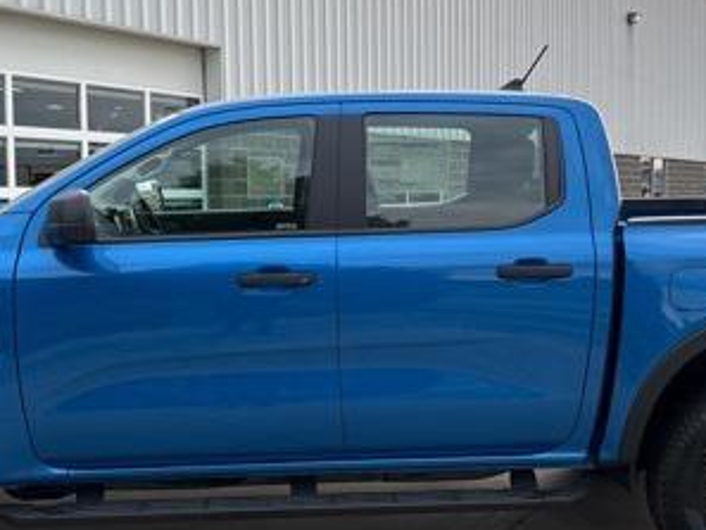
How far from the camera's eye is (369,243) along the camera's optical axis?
422cm

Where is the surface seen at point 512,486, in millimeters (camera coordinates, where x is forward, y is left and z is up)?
(4421, -632, -877)

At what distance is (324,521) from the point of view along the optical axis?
5.33 m

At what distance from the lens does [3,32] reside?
1086 centimetres

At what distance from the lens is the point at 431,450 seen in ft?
14.1

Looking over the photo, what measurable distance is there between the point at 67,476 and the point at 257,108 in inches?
62.0

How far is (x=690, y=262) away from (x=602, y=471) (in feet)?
3.15

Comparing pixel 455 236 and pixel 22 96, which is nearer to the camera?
pixel 455 236

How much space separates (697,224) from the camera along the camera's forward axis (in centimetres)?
430

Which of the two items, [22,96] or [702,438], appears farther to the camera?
[22,96]

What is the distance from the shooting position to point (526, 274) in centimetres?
420

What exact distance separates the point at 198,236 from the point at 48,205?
0.55 metres

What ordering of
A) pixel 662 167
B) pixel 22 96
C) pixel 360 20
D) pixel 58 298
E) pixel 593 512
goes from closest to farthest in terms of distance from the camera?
pixel 58 298
pixel 593 512
pixel 22 96
pixel 360 20
pixel 662 167

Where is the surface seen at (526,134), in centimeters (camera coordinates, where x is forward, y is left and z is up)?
(445, -69, 52)

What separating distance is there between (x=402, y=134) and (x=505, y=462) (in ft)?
4.43

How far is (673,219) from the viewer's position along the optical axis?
432cm

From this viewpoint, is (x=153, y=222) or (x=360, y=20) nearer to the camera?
(x=153, y=222)

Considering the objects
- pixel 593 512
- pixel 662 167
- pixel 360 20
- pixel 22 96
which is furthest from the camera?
pixel 662 167

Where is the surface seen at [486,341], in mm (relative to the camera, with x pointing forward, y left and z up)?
(4198, -500, -286)

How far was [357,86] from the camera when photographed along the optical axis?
1548cm

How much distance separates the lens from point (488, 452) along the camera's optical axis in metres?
4.35

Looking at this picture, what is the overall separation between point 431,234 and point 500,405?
703mm

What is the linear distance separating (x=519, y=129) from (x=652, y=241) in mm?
683
